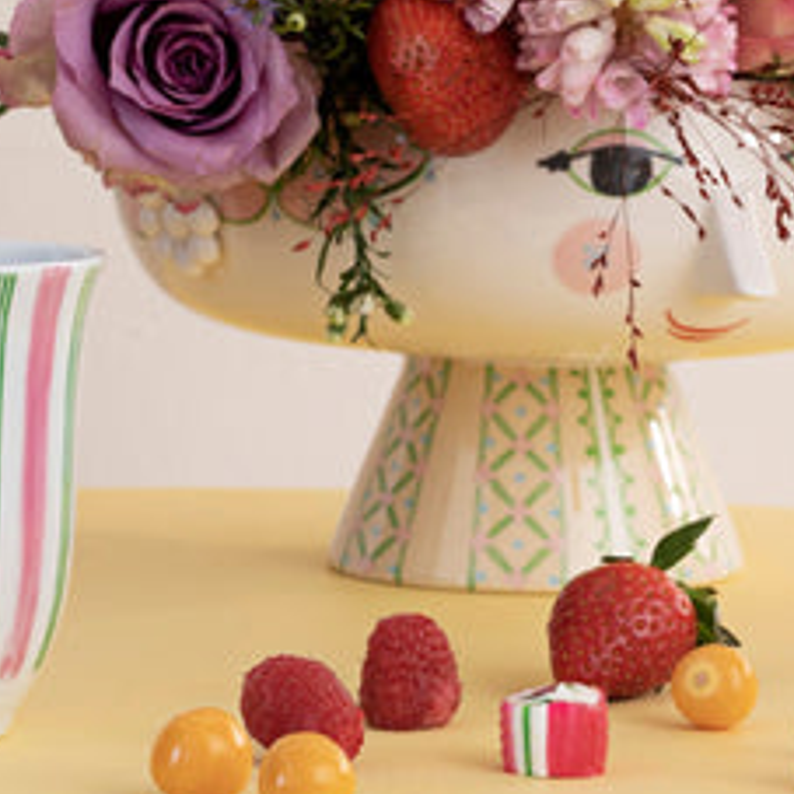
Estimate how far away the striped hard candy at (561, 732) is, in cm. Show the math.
Endpoints: (500, 732), (609, 732)
Physical size: about 2.2 cm
Size in pixels = 609 - 500 = 109 px
Focal length: about 4560 px
Depth = focal length * physical size / size in pixels = 4560 * 2.2 / 109 = 92.0 cm
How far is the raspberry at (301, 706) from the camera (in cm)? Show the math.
Endpoints: (239, 711), (362, 711)
Physical size: about 2.5 cm
Size in pixels = 362 - 239 = 123 px
Depth = focal length * physical size / size in pixels = 4560 * 2.5 / 123 = 92.7 cm
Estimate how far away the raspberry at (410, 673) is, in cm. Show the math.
Endpoints: (410, 612), (410, 733)
Physical size: about 2.6 cm
Size in pixels = 733 - 612 = 121 px
Depth = focal length * physical size / size in pixels = 4560 * 2.6 / 121 = 98.0 cm
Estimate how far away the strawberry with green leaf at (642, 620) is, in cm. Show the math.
Endpoints: (550, 665), (714, 589)
Physical size: about 4.0 cm
Size in pixels = sqrt((714 - 550)^2 + (665 - 589)^2) = 181 px
Depth = focal length * physical size / size in pixels = 4560 * 4.0 / 181 = 100.8 cm
